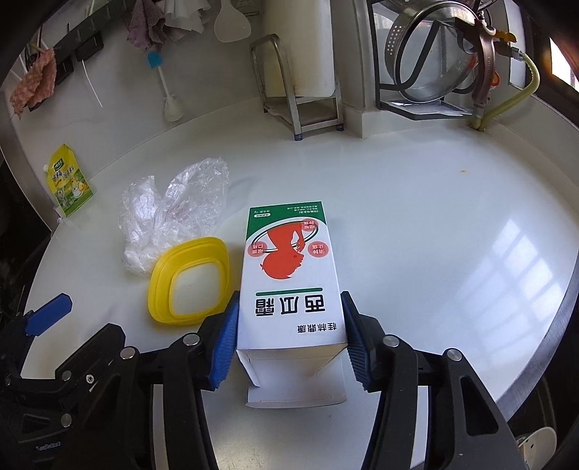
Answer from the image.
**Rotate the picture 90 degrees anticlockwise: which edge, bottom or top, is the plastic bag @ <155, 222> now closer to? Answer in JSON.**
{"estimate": "bottom"}

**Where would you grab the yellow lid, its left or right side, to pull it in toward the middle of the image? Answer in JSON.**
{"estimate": "right"}

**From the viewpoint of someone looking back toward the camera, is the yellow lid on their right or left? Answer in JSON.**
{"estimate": "right"}

